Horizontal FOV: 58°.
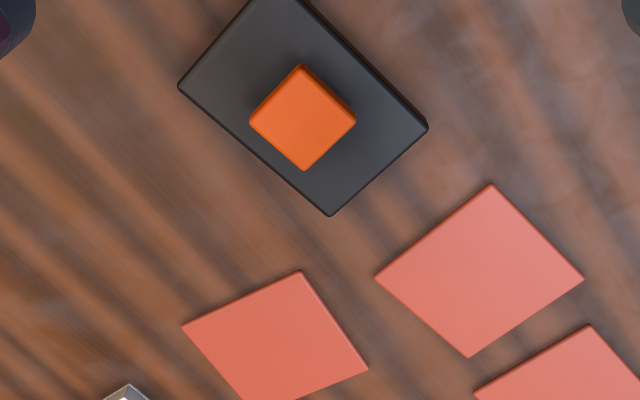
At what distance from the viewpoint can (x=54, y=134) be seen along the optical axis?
380mm

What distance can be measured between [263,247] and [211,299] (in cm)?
6.3

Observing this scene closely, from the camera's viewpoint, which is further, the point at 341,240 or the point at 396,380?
the point at 396,380

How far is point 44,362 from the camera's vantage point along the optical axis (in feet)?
1.557

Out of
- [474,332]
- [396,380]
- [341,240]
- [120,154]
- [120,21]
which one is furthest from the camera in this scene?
[396,380]

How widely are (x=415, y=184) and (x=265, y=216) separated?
10.6cm

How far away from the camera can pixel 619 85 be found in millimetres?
356

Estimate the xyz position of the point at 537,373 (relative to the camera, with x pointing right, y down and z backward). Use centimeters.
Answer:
(17.3, 13.8, -45.9)

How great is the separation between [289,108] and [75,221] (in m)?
0.192

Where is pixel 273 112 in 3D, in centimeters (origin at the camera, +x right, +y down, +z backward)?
(-2.6, -4.9, -32.3)

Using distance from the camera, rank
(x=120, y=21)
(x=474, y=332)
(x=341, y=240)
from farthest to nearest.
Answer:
(x=474, y=332)
(x=341, y=240)
(x=120, y=21)

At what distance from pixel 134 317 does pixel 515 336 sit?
0.974 feet

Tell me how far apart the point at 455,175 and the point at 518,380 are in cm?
19.1

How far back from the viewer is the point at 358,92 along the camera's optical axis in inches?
13.45

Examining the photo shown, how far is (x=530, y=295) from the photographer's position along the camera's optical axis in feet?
1.391

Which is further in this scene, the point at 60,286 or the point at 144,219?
the point at 60,286

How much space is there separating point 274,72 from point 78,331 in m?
0.271

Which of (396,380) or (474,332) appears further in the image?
(396,380)

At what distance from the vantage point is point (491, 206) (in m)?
0.391

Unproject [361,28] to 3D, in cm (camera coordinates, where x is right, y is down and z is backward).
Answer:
(2.5, -10.2, -34.4)

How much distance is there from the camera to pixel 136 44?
0.352m

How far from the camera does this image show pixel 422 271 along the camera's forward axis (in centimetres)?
41.6

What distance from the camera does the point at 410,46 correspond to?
348 mm
